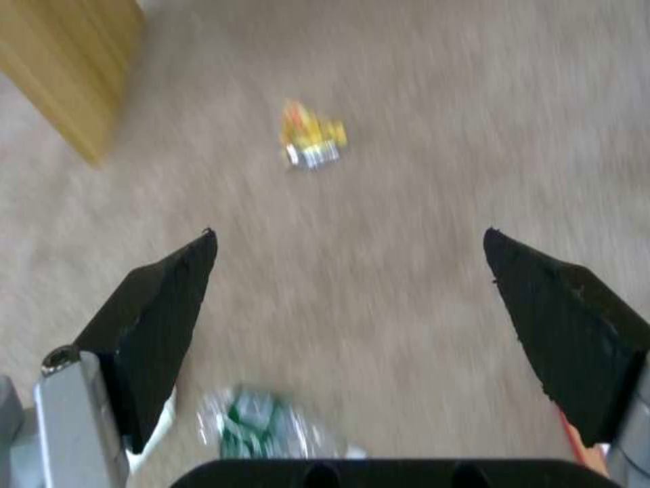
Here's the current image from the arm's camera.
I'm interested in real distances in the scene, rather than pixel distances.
Straight-line distance, the point at column 381, row 276 to the point at column 256, row 287: 17.8 centimetres.
The distance from the camera to the point at column 89, row 305 is 53.8 centimetres.
The Euclidean distance from the point at column 89, row 305 to the point at column 230, row 367 measures 28.6 centimetres.
Measured from the camera, the point at column 256, row 287 is 47.7 centimetres away.
